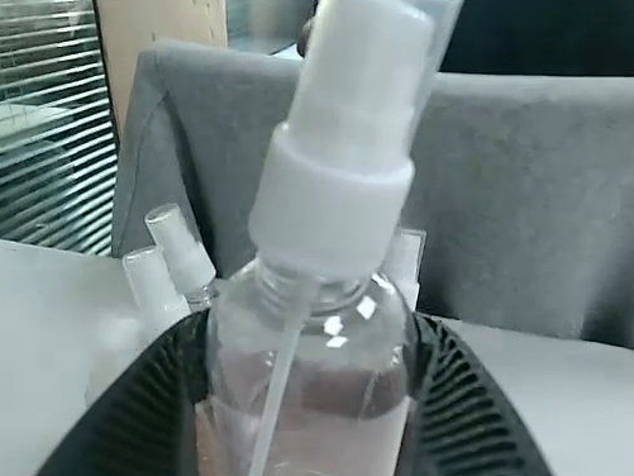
From this vantage point, how far off is point (51, 404)?
(a) 14 inches
(b) 9 inches
a
Okay, point (605, 257) versus point (180, 263): which one's closer to the camera?
(a) point (605, 257)
(b) point (180, 263)
b
Need depth of point (184, 238) from the camera.
(a) 20 inches
(b) 35 inches
(c) 11 inches
(d) 6 inches
c
Taking point (360, 344) as the reference, how far behind it is point (471, 148) in depth?
(a) 3 inches
(b) 6 inches
(c) 12 inches
c
What's the camera depth reading for point (313, 332)?
(a) 4 inches
(b) 1 inch
(c) 8 inches
(d) 2 inches
a
